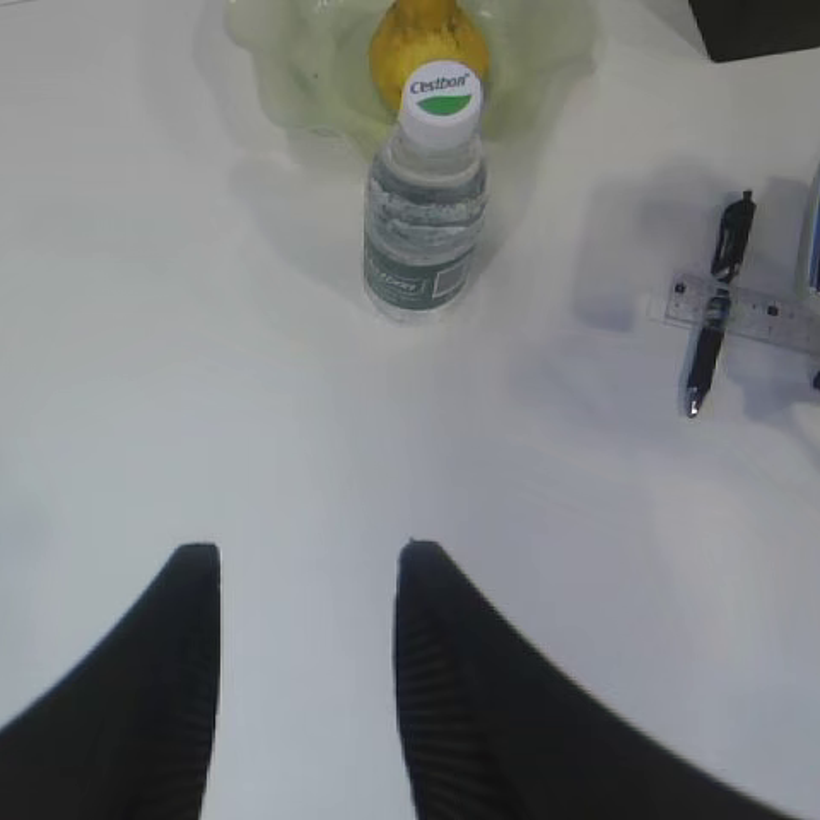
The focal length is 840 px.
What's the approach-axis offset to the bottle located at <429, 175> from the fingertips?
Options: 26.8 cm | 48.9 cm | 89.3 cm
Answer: 26.8 cm
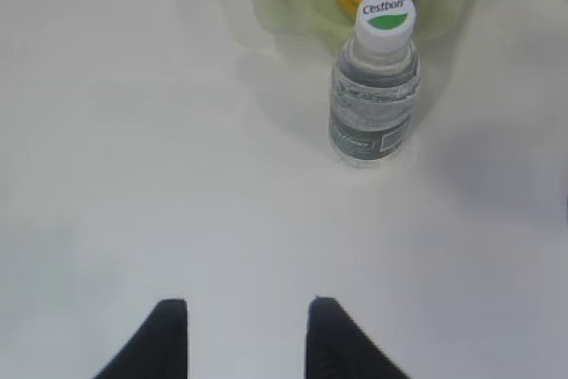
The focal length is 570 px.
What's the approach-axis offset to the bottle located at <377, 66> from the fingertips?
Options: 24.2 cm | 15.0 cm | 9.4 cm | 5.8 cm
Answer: 24.2 cm
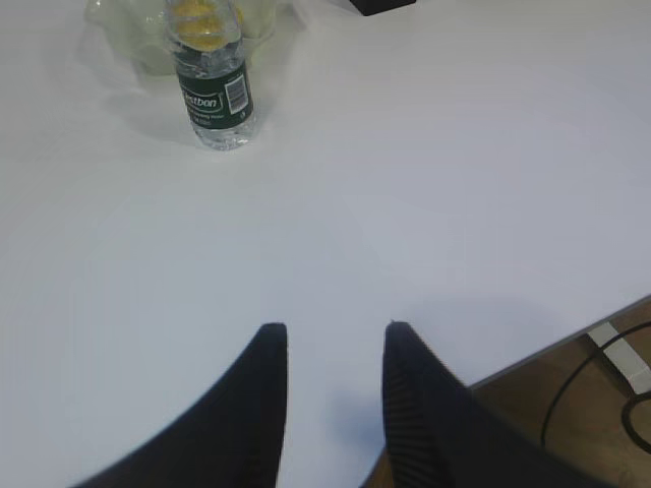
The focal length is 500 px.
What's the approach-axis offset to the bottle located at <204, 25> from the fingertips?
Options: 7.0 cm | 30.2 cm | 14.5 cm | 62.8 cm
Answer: 30.2 cm
